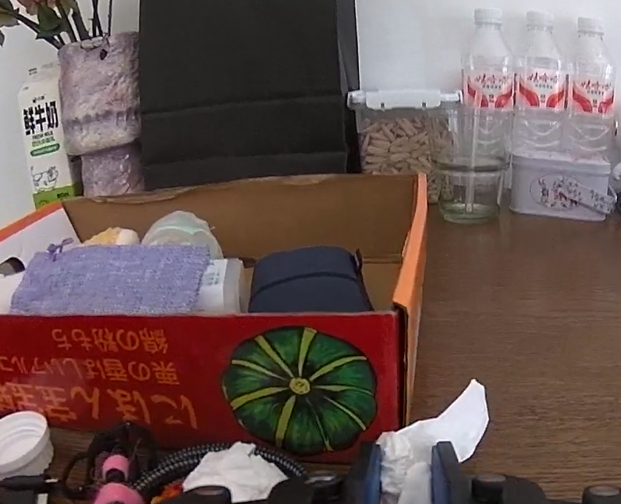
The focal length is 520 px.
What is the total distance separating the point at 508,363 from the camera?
26.0 centimetres

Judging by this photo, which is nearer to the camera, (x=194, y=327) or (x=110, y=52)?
(x=194, y=327)

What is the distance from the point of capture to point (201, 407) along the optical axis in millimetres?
203

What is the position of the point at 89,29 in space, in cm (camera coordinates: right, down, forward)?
(-30.6, -30.5, 61.4)

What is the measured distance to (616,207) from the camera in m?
0.509

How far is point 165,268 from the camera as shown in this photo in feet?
0.867

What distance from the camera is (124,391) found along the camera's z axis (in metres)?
0.209

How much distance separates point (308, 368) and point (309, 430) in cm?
3.0

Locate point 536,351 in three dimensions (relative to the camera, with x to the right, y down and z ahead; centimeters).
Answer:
(12.5, 5.4, 26.6)

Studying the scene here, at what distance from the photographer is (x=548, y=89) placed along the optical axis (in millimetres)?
543

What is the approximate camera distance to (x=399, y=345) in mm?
178

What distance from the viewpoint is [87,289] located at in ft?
0.897

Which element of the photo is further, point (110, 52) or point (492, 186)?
point (110, 52)

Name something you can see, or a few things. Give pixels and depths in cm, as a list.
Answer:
- purple cloth (115, 281): 27.0 cm
- dark pouch (308, 281): 30.1 cm
- crumpled tissue (411, 458): 12.3 cm
- box (139, 379): 20.4 cm

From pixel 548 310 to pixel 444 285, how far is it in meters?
0.078

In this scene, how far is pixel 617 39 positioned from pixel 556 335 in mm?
480

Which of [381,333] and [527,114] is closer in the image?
[381,333]

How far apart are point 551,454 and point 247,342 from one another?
0.133 metres
